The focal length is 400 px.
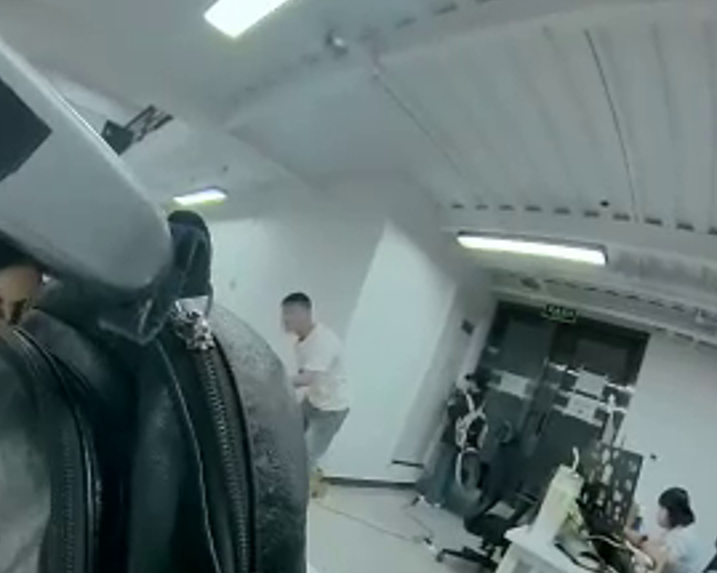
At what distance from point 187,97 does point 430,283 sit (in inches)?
110.73

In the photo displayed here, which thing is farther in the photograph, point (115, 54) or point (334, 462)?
point (334, 462)

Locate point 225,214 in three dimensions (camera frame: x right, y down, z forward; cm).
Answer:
(-171.4, -101.2, 526.4)

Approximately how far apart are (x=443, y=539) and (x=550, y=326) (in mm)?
2802

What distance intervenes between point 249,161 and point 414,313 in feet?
7.786

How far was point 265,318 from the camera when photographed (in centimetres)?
404.5

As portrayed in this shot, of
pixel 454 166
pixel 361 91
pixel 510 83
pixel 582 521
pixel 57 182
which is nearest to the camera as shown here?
pixel 57 182

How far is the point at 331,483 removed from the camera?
3.509 meters

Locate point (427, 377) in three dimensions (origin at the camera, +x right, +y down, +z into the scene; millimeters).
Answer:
(773, 953, 4445)

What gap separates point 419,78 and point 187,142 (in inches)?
106.42

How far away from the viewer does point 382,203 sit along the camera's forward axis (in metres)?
3.719

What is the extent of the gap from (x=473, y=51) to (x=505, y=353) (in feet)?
11.914

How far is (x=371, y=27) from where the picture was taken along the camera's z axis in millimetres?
2267

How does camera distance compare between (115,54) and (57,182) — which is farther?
(115,54)

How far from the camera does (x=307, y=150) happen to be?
387.1 centimetres

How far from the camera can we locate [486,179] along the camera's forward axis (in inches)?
138.28

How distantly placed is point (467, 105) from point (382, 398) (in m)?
2.566

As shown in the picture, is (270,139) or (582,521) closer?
(582,521)

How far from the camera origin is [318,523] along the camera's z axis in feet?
8.293

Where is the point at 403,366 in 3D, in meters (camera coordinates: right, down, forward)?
(0.465, 0.775, 4.074)

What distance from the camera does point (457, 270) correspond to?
4.581 metres

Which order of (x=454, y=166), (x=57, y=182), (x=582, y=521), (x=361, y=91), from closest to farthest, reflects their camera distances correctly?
(x=57, y=182), (x=582, y=521), (x=361, y=91), (x=454, y=166)

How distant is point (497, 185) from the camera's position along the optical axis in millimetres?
3511
